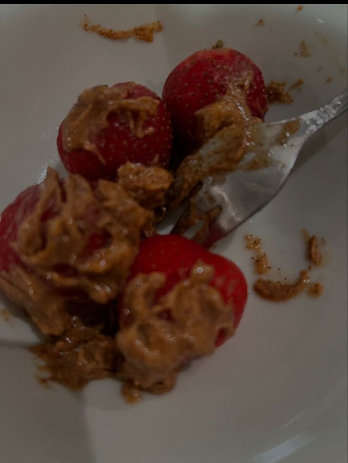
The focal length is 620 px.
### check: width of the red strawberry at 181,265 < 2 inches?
yes

